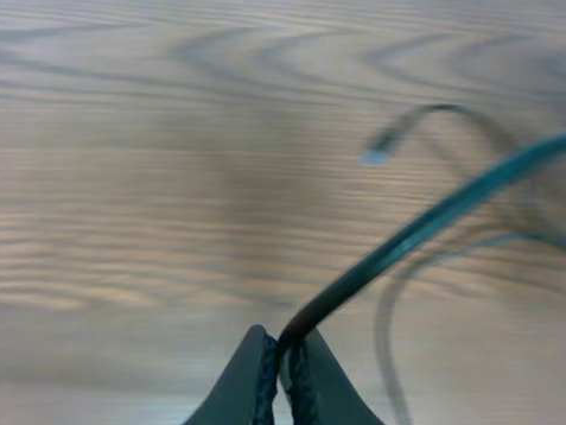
Question: Distance of the spot at (38, 141) from the lens, in cm? Round it. Number only.
Answer: 35

Question: When you look at this picture and think about how far things are from the camera, which would you say is nearer, the spot at (332, 57) or the spot at (11, 210)?
Answer: spot at (11, 210)

Question: What's the z-distance of the spot at (35, 210) from the camera, in cm? Round it. Number only.
Answer: 33

Question: Which is nearest the camera out of the spot at (353, 331) and the spot at (527, 128)?
Answer: spot at (353, 331)

Question: Say the depth of the spot at (320, 110). In cm, please. Round it. Number only.
Answer: 38

Question: how far away is the spot at (332, 57) from the spot at (38, 141)
In cm, please. Round it. Number only.
Answer: 30

Question: Estimate the real-world distance between the spot at (353, 331) and the spot at (11, 210). In cm, please. Round it. Number only.
Answer: 31

Question: If I drew a straight line from the spot at (35, 210) to the spot at (527, 128), how long would it be, in cm? Round it. Number only.
Answer: 47

